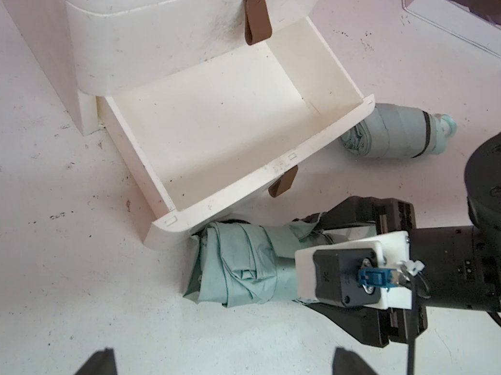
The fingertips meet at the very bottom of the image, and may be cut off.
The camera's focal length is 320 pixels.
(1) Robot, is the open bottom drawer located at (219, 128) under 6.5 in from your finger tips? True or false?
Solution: false
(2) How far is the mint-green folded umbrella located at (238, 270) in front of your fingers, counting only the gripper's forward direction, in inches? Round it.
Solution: 6
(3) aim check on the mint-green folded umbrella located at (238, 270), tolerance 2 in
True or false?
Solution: false
